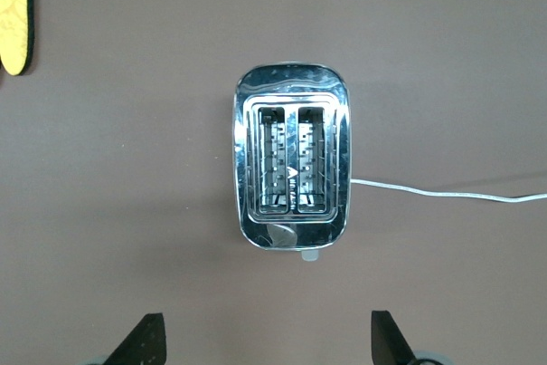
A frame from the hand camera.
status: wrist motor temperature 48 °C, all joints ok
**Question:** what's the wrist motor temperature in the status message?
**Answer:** the wrist motor temperature is 48 °C.

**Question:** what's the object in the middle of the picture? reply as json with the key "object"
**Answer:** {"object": "toaster"}

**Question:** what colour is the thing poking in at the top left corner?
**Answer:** it's yellow with a black edge.

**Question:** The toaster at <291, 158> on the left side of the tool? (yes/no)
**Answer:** No

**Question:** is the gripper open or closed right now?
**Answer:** it's open, with the two fingers spread wide apart.

